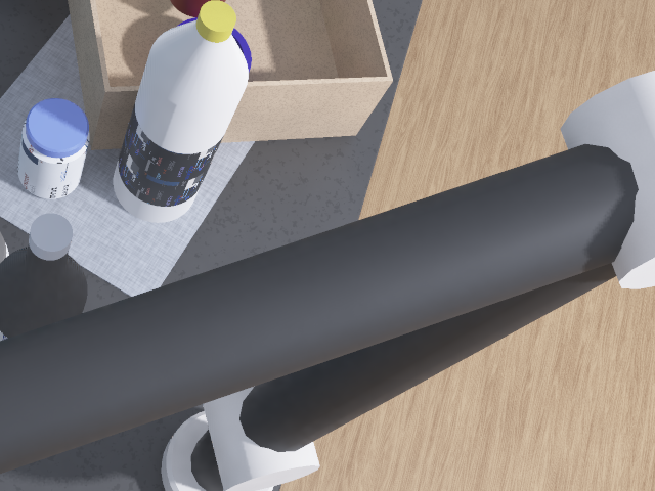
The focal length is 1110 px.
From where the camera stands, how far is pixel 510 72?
242.0cm

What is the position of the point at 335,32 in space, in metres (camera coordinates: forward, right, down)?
(1.279, 0.009, -0.245)

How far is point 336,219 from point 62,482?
1.327ft

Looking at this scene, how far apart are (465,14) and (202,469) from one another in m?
1.669

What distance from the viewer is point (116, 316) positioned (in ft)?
1.734

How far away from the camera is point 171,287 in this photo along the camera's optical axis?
54.0cm

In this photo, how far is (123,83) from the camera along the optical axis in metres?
1.194

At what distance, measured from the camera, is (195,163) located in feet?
3.394

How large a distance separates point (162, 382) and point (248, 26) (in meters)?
0.815

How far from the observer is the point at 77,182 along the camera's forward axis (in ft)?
3.664

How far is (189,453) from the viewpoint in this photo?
1028 millimetres

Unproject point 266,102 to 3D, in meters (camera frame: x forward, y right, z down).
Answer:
(1.141, -0.063, -0.147)

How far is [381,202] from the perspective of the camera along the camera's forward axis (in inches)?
86.31

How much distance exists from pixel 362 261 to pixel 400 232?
0.078 ft

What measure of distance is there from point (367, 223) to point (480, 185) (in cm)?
5.9

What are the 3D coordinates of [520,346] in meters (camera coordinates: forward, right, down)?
(2.160, 0.372, 0.195)

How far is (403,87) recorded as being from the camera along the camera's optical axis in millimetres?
2318

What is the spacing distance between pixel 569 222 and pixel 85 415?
0.248 m
